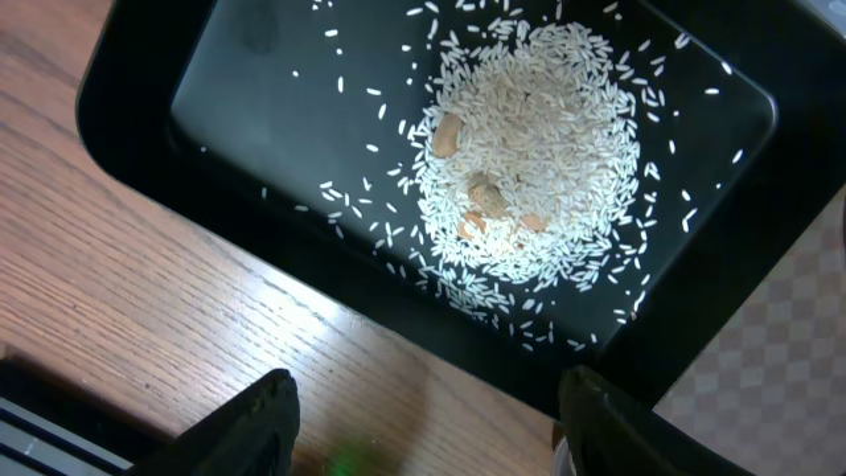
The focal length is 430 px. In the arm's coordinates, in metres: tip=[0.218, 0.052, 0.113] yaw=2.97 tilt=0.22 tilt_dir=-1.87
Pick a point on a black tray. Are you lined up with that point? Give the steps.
Black tray: at (221, 134)
Where the gripper would land: (417, 249)
Gap right in the image ~ -0.092 m
Gap up in the image ~ 0.054 m
Image right, in the arm's axes = (cos(yaw), sin(yaw)) = (cos(2.97), sin(2.97)) = (-0.985, 0.171)
Image up, in the arm's axes = (-sin(yaw), cos(yaw)) = (-0.171, -0.985)
Move = gap right * image right + gap up * image up = -0.092 * (-0.985, 0.171) + 0.054 * (-0.171, -0.985) = (0.081, -0.069) m
Goal = tip + move = (0.218, 0.052) + (0.081, -0.069) = (0.299, -0.017) m
Length of the move = sqrt(0.081**2 + (-0.069)**2) = 0.106 m
Lined up (within 0.02 m)? 0.106 >= 0.02, so no
